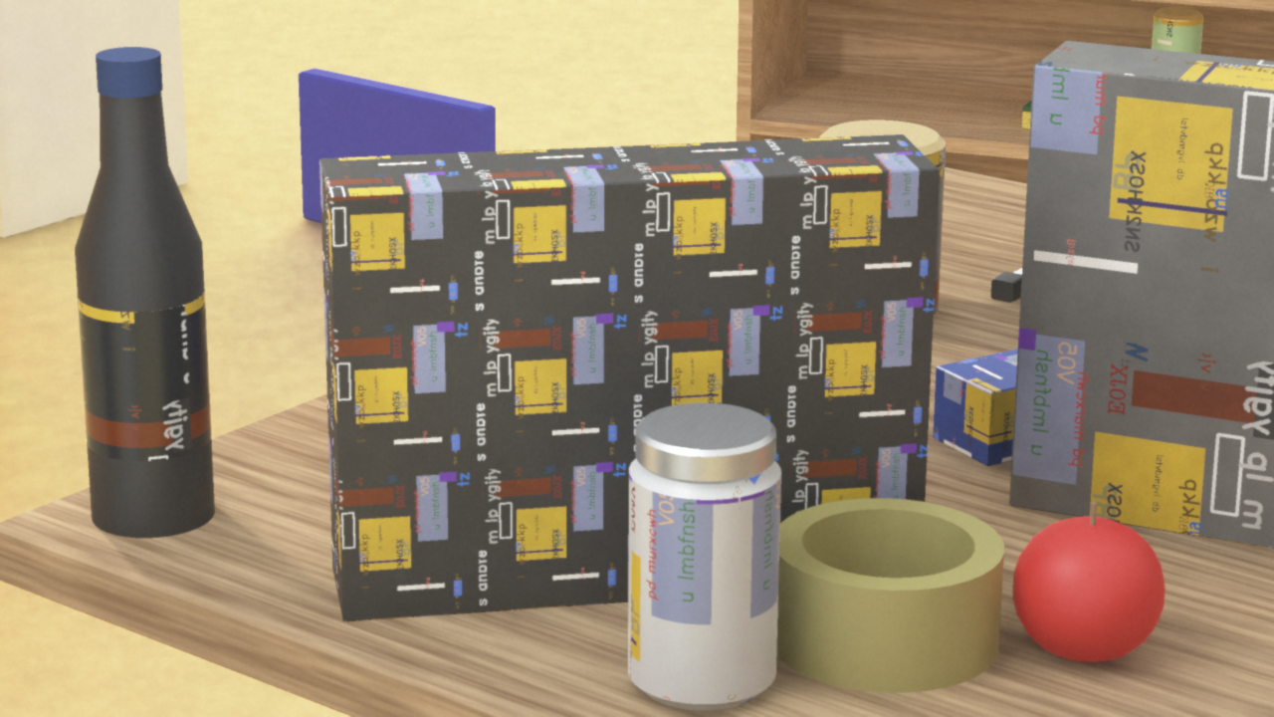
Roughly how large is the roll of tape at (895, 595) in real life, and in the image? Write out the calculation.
Physical span ≈ 9.6 cm
Edges: (779, 592), (1001, 598)
Apparent span = √((1001 - 779)² + (598 - 592)²) = 222 px
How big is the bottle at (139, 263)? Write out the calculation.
Physical span ≈ 23.6 cm
Edges: (128, 46), (153, 537)
Apparent span = √((153 - 128)² + (537 - 46)²) = 492 px
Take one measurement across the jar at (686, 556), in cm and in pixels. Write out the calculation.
Physical span ≈ 6.2 cm
Edges: (629, 556), (778, 557)
Apparent span = √((778 - 629)² + (557 - 556)²) = 149 px
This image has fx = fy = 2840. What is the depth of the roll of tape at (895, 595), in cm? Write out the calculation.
Depth = focal length × physical span / apparent span = 2840 × 9.6 / 222 = 122.8 cm
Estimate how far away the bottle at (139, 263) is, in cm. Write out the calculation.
Depth = focal length × physical span / apparent span = 2840 × 23.6 / 492 = 136.2 cm
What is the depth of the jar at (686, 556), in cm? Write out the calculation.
Depth = focal length × physical span / apparent span = 2840 × 6.2 / 149 = 118.2 cm
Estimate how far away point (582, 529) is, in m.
1.283
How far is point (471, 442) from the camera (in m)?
1.259
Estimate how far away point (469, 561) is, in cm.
127.8
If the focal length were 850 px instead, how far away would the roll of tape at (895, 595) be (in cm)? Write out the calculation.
Depth = focal length × physical span / apparent span = 850 × 9.6 / 222 = 36.8 cm
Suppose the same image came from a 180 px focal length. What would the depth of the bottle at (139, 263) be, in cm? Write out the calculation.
Depth = focal length × physical span / apparent span = 180 × 23.6 / 492 = 8.6 cm
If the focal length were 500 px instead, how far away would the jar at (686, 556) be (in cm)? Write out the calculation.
Depth = focal length × physical span / apparent span = 500 × 6.2 / 149 = 20.8 cm
